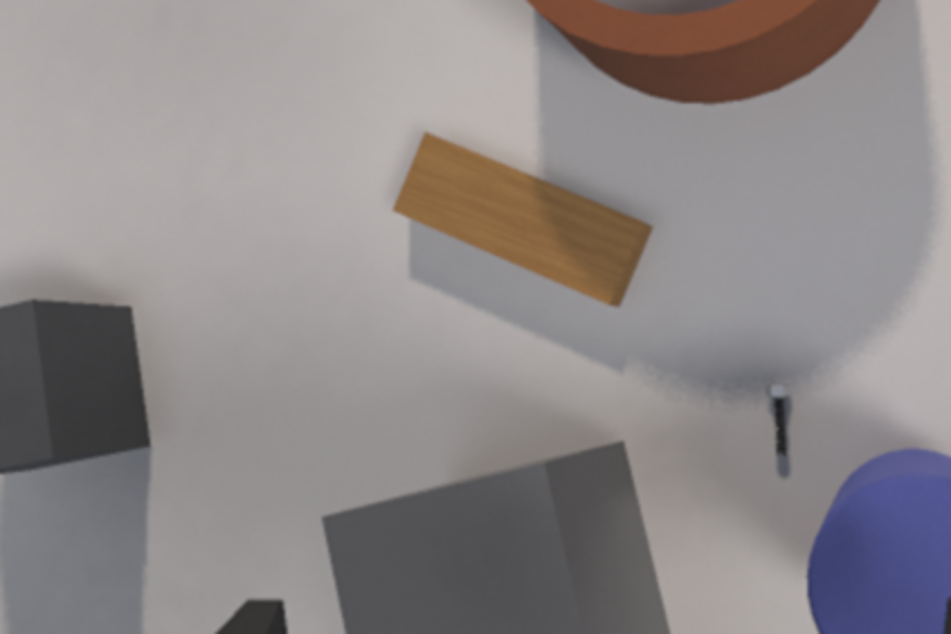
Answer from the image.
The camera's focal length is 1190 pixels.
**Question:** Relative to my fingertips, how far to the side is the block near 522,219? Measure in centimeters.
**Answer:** Left: 2.2 cm.

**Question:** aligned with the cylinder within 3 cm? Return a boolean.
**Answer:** False

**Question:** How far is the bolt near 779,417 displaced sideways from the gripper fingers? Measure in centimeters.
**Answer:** Right: 3.9 cm.

